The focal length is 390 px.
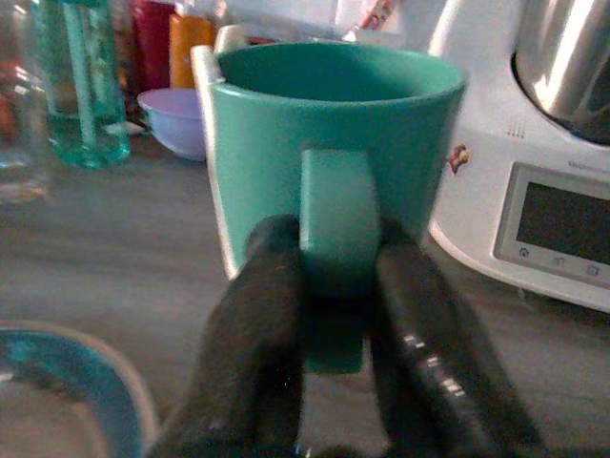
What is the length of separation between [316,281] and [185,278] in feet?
0.738

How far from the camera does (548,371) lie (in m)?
0.243

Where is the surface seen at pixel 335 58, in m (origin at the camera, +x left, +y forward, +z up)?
(-0.012, 0.156, 0.067)

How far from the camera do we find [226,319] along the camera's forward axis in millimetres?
60

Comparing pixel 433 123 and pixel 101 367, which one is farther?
pixel 101 367

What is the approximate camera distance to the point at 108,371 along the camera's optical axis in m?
0.173

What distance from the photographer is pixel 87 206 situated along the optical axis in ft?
1.164

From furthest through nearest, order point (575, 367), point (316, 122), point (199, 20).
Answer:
point (199, 20) > point (575, 367) > point (316, 122)

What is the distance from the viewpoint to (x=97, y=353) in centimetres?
18.0

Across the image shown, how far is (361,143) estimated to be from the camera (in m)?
0.087

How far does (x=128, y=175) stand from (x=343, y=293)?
411 millimetres

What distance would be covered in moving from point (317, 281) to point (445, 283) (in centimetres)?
2.3

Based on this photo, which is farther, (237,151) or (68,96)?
(68,96)

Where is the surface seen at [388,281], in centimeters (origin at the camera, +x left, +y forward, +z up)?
(-1.5, 6.8, -1.0)

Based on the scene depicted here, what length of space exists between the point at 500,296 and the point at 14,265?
1.188ft

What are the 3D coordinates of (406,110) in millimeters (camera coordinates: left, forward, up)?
(-23, 89, 26)

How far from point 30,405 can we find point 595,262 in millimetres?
337

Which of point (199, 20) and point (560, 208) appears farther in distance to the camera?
point (199, 20)

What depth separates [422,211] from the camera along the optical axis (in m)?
0.116

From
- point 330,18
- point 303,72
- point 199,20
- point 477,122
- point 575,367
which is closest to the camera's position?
point 303,72

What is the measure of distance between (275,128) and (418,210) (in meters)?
0.051

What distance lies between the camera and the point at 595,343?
0.891ft

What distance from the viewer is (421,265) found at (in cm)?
6.9
